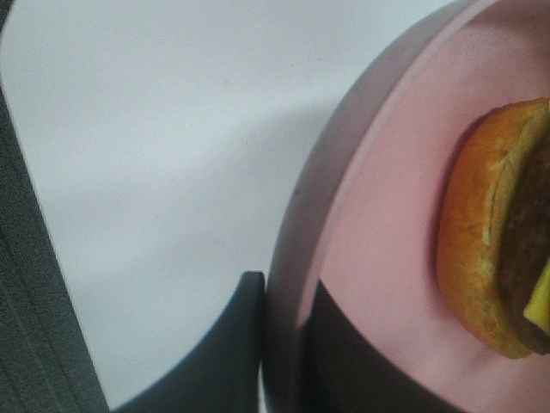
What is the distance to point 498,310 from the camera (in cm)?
14.8

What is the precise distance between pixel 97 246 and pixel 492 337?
20.2 cm

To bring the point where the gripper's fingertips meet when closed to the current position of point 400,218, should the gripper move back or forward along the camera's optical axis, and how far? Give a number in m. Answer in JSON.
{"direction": "forward", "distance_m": 0.030}

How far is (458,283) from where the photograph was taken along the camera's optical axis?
6.04 inches

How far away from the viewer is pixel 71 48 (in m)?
0.22

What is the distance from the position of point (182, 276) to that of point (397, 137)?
181 millimetres

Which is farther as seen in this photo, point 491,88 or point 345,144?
point 491,88

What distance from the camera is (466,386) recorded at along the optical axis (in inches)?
6.71

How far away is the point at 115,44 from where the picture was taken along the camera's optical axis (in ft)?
0.74

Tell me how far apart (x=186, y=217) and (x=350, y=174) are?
19.2 centimetres

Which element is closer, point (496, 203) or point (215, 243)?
point (496, 203)

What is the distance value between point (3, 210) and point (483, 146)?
0.87 m

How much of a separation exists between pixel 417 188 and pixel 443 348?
6.5 centimetres

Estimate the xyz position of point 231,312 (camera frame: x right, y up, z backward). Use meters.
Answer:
(-0.009, -0.026, -0.091)

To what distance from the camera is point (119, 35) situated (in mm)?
227

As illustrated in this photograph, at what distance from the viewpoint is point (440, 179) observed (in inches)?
6.27

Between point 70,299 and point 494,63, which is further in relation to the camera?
point 70,299

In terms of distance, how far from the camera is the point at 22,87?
0.21 meters

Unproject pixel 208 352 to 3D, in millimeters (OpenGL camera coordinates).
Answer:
(-12, -29, -77)

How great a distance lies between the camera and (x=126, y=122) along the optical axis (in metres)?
0.24

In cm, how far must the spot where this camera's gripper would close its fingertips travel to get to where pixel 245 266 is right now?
17.9

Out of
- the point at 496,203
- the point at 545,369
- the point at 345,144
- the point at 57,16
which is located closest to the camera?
the point at 345,144

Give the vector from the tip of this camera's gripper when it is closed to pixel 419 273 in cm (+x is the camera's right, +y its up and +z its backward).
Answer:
(5.4, 0.0, -4.0)

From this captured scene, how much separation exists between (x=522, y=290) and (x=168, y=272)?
7.70 inches

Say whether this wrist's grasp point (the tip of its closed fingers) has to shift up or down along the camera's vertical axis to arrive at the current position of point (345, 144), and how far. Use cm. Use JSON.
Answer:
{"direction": "up", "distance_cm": 4.1}

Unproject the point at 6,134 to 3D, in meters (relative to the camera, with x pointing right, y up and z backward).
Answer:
(-0.137, 0.028, -0.221)

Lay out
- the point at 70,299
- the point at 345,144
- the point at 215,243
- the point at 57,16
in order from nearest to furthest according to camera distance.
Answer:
1. the point at 345,144
2. the point at 57,16
3. the point at 70,299
4. the point at 215,243
